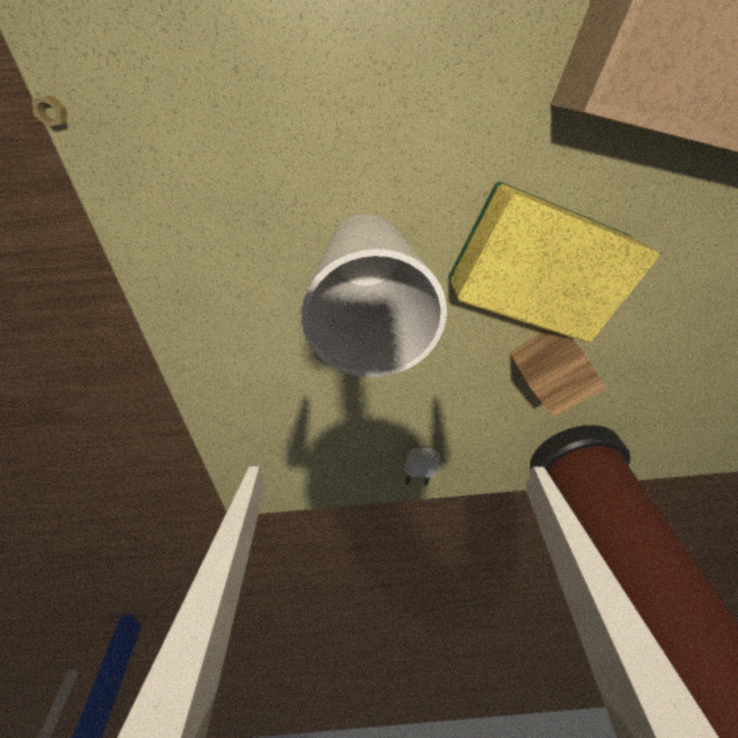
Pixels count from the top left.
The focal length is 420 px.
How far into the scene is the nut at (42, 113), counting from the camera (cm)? About 22.2 cm.
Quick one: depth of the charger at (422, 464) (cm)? About 38.6 cm.
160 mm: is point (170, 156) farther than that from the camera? Yep.
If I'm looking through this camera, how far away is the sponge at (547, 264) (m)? About 0.255 m.
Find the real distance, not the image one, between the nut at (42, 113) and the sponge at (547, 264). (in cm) About 29.4 cm.
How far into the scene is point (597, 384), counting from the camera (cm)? About 30.4 cm.
